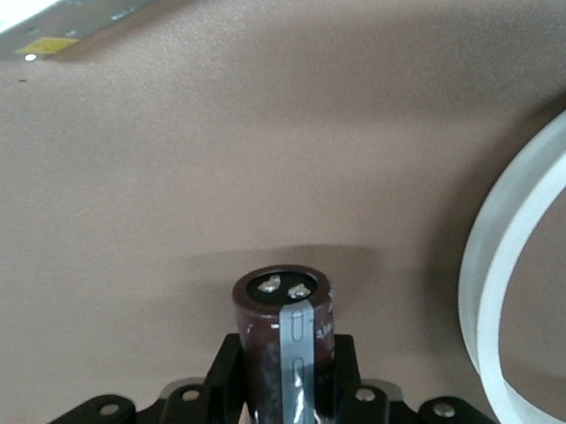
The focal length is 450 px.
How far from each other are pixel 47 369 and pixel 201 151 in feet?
0.39

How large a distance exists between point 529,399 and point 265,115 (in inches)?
6.03

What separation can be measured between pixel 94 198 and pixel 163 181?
27mm

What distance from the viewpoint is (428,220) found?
156 millimetres

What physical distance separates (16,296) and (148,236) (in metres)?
0.06

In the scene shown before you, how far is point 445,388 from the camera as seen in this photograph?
0.18 m

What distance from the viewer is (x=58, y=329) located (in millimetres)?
189

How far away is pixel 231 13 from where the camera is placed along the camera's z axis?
0.14 metres

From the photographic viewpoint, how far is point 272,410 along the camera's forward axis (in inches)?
5.18

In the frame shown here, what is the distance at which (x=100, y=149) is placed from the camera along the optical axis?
16.1cm

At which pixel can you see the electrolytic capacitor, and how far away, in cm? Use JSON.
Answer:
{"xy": [285, 364], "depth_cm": 12.6}

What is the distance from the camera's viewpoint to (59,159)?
0.16 meters

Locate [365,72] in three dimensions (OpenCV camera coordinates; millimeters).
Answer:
(26, -45, 142)

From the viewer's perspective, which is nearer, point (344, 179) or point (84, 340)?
point (344, 179)

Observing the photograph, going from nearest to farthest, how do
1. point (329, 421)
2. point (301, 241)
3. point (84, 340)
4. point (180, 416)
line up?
point (180, 416) < point (329, 421) < point (301, 241) < point (84, 340)

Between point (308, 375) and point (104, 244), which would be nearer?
point (308, 375)

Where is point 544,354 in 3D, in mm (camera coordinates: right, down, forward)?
(102, 56, 168)

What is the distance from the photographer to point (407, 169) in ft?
0.49
